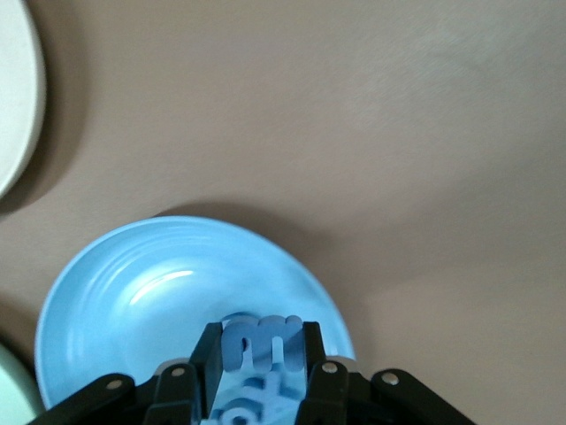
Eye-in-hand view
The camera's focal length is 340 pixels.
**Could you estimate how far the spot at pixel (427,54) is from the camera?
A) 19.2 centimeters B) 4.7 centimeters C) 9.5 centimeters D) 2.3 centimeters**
A

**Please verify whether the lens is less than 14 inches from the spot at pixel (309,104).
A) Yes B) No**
A

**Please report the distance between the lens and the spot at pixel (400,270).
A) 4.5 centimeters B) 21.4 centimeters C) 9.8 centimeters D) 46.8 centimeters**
B

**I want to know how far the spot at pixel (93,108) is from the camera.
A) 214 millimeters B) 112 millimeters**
A

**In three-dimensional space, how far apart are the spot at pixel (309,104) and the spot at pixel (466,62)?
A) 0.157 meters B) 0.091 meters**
B

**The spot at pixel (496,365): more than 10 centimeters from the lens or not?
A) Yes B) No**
A

